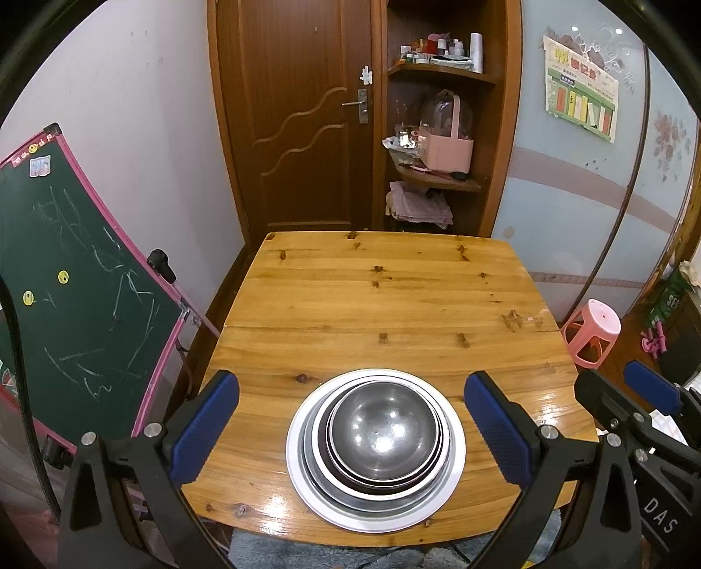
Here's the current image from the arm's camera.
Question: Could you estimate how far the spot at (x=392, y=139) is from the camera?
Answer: 1096 millimetres.

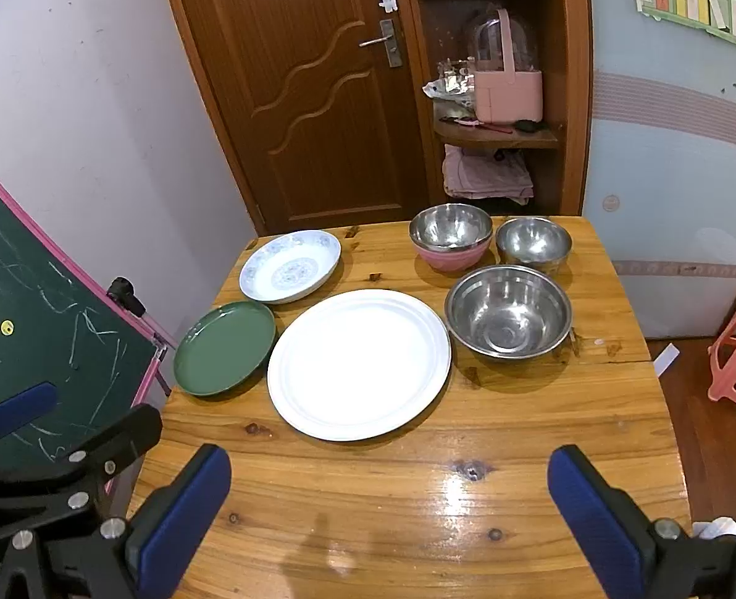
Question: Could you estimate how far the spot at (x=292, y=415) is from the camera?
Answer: 399 millimetres.

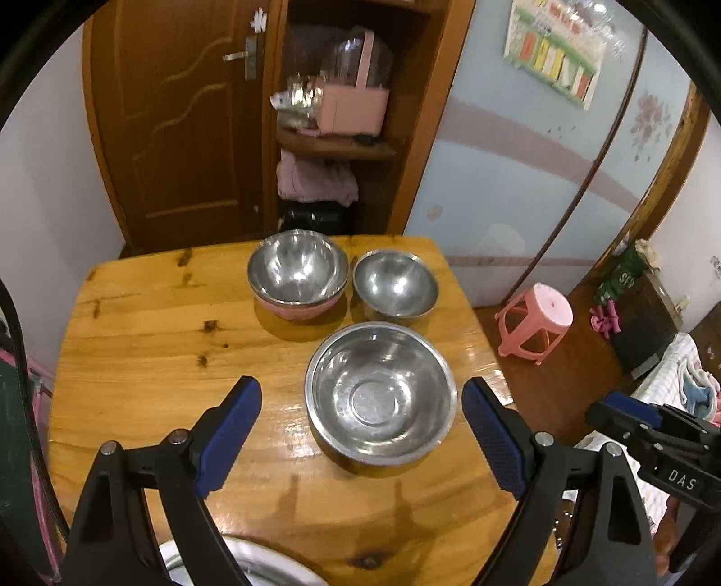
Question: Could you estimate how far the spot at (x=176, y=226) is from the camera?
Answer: 1190 millimetres.

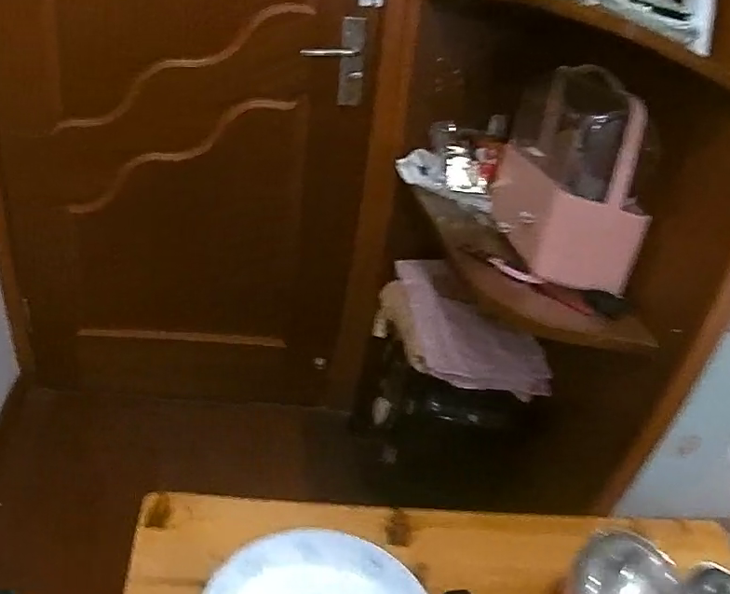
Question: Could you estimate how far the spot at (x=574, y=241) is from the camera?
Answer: 811 millimetres.

